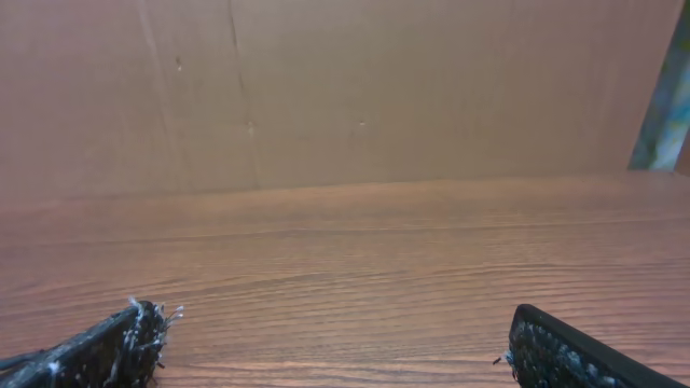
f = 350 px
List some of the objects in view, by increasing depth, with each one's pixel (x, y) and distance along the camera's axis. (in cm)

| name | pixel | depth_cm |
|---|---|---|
| brown cardboard panel | [337, 91] | 57.5 |
| brown cardboard panel | [206, 108] | 59.2 |
| brown cardboard panel | [80, 113] | 60.0 |

